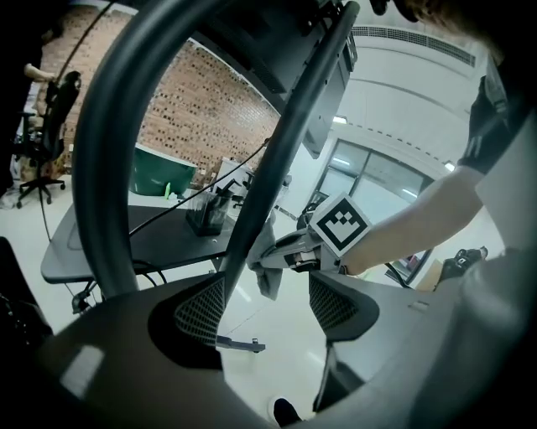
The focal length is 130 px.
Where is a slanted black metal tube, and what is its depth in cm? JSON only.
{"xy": [289, 131], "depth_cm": 18.1}
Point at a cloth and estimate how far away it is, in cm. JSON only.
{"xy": [269, 277], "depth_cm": 21.9}
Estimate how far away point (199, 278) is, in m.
0.068
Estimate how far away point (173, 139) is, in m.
1.627
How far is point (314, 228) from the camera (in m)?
0.157
